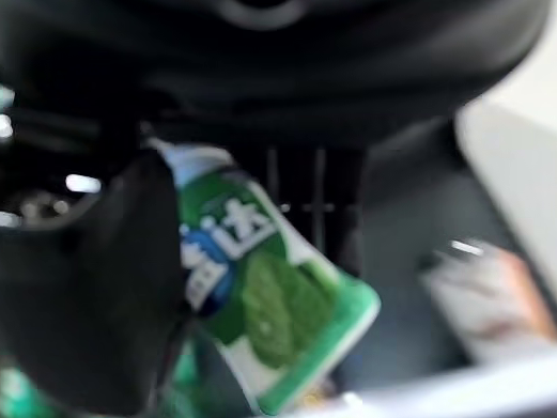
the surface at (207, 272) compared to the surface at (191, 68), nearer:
the surface at (191, 68)
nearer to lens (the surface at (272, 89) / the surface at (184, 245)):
the surface at (272, 89)
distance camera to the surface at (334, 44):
5 cm
